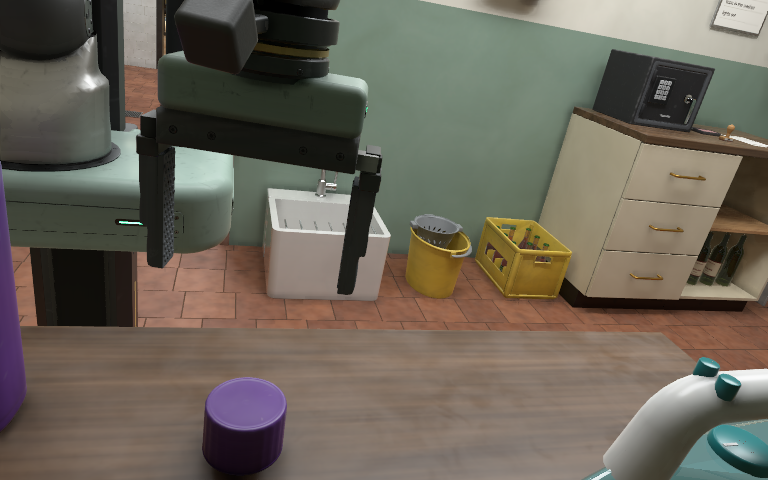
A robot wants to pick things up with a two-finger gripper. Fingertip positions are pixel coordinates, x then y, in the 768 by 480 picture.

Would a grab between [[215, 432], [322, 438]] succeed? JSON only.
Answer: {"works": false, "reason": "finger_hits_object"}

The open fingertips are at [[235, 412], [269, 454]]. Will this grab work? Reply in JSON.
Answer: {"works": false, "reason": "too_narrow"}

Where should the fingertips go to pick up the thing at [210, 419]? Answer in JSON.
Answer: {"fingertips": [[187, 435], [297, 436]]}

